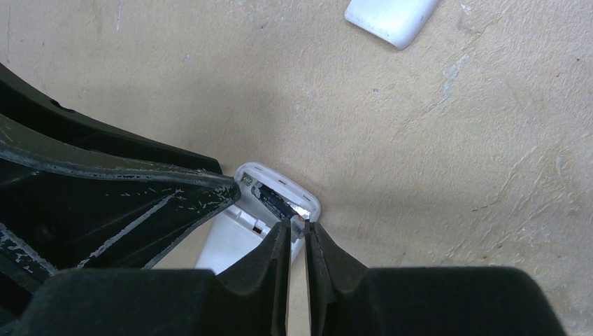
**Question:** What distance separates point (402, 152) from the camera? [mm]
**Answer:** approximately 159 millimetres

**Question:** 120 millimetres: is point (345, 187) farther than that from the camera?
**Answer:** yes

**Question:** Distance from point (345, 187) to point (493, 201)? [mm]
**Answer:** approximately 74 millimetres

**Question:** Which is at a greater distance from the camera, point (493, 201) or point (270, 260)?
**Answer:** point (493, 201)

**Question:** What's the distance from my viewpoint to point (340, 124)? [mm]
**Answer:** approximately 166 millimetres

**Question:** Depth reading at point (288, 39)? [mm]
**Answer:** approximately 165 millimetres

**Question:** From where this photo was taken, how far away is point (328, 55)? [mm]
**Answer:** approximately 160 millimetres

